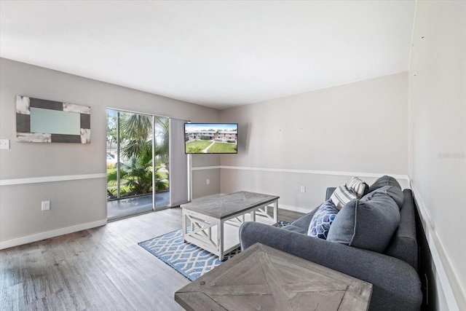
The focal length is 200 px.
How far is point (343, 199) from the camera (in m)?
1.830
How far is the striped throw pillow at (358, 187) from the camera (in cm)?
194.5
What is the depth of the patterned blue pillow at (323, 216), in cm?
151.4
